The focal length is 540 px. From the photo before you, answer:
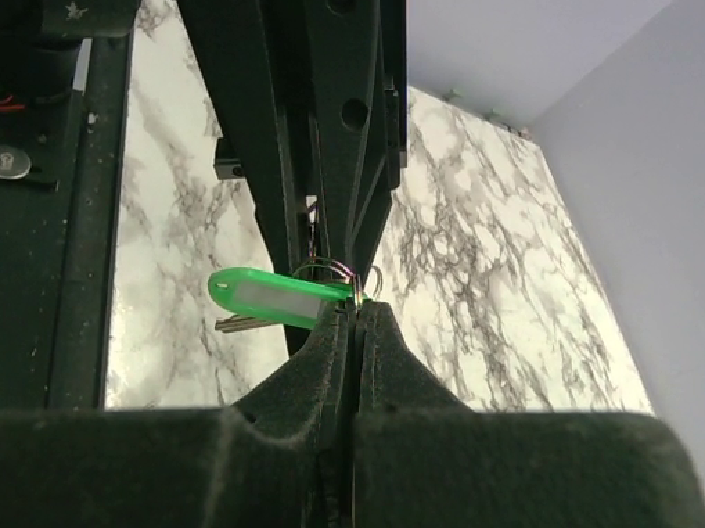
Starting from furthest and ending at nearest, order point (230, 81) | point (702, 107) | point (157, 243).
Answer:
point (702, 107) > point (157, 243) > point (230, 81)

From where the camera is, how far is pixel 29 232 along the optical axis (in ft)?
1.280

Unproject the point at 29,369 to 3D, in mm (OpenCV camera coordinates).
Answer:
(-199, 65, 348)

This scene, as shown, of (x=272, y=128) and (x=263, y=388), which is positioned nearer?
(x=263, y=388)

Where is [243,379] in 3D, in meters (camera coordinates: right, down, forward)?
(-0.083, 0.087, 0.423)

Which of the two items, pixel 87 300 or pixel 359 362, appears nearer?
pixel 359 362

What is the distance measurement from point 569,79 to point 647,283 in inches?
15.27

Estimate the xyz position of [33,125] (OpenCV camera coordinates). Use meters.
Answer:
(-0.243, -0.106, 0.422)

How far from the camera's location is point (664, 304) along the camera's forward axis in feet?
2.500

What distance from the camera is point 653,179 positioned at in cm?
80.0

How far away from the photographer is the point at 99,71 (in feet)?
1.624

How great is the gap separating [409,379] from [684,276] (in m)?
0.801

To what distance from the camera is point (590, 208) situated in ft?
2.909

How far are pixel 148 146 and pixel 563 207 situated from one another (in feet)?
2.247

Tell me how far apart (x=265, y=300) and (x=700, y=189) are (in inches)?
31.39

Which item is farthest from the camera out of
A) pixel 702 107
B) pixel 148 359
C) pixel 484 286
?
pixel 702 107

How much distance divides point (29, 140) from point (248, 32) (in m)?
0.339

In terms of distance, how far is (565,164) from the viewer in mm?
943

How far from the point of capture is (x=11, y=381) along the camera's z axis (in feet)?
1.114

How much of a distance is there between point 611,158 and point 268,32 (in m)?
0.848

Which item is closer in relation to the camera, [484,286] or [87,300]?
[87,300]

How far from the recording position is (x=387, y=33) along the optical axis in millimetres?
180

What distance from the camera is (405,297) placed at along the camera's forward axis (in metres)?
0.570
